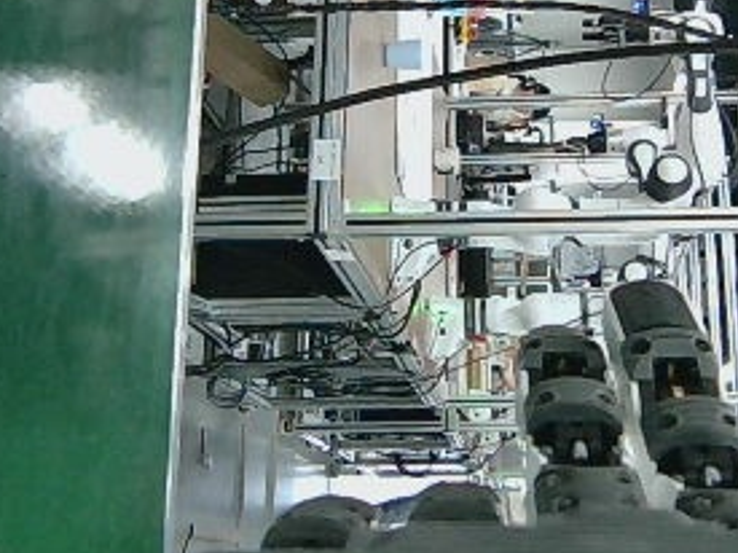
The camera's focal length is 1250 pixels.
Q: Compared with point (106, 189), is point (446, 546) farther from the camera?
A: No.
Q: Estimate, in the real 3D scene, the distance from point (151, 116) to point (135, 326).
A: 4.6 cm.
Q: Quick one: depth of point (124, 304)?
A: 25.6 cm.
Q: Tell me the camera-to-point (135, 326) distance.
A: 26.4 cm.
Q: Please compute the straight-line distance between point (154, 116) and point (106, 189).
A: 3.5 cm.
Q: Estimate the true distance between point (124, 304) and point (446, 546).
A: 16.5 cm.
